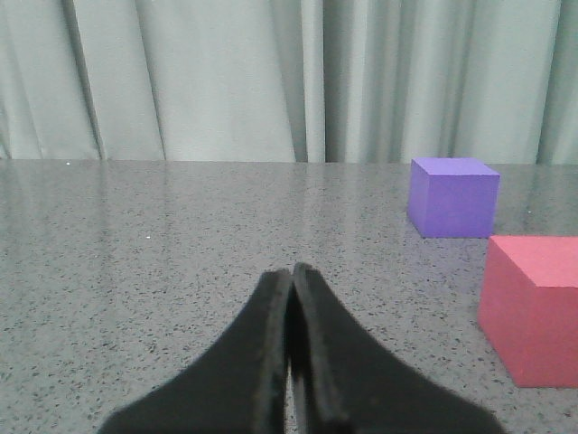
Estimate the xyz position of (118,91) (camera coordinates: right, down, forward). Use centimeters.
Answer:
(-24.2, -14.9, 63.0)

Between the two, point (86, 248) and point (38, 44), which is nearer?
point (86, 248)

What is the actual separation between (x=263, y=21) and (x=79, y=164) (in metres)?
0.333

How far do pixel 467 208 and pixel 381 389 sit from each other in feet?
1.177

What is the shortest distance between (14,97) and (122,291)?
1.584 feet

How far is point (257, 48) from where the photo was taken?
2.004 feet

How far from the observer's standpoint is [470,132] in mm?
665

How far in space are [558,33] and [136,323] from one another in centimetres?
63.7

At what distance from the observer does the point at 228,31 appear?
0.606 meters

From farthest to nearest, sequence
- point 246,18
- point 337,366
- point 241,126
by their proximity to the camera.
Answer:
point 241,126 → point 246,18 → point 337,366

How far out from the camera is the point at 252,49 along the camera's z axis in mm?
612

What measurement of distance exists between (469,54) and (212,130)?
38.6cm

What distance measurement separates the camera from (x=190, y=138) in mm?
662

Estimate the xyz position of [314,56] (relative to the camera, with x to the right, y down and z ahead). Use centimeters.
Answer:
(3.4, -19.2, 60.7)

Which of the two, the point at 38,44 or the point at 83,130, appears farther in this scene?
the point at 83,130

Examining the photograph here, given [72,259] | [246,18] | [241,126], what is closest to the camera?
[72,259]

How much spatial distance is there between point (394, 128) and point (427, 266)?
1.190 ft

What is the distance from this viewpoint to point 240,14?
23.52 inches

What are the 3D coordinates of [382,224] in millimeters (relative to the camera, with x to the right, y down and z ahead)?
(90, 27, 431)

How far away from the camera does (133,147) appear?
2.170ft

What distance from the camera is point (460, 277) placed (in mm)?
335

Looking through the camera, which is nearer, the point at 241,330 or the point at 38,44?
the point at 241,330

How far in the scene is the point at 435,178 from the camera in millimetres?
384
